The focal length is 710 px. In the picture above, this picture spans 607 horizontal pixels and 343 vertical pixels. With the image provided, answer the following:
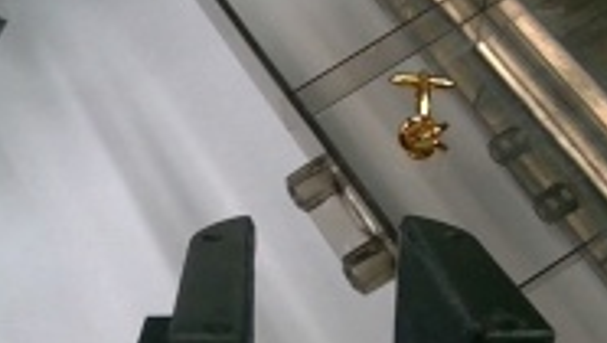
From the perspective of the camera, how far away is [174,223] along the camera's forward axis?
0.262 m

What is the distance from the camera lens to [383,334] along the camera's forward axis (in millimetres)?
242

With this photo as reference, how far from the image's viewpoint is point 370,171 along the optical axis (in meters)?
0.268

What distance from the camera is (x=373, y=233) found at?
168 millimetres

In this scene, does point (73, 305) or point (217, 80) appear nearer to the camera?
point (73, 305)

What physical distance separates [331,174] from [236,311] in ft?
0.326

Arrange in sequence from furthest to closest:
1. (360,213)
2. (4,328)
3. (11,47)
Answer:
1. (11,47)
2. (4,328)
3. (360,213)

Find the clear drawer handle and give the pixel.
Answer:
(344, 227)

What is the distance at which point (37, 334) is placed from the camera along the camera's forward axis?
247 mm

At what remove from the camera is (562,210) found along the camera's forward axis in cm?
24.0

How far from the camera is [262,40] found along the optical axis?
0.294 meters

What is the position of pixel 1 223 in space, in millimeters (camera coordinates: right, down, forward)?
(-116, 20, 265)

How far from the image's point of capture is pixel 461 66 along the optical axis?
0.262m

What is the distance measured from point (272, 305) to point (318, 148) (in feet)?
0.302

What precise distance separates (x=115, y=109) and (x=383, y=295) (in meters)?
0.129

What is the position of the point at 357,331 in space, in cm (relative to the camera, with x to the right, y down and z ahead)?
(1.8, 5.5, 24.3)

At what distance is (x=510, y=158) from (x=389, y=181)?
0.044 m

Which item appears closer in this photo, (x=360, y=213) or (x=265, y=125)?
(x=360, y=213)
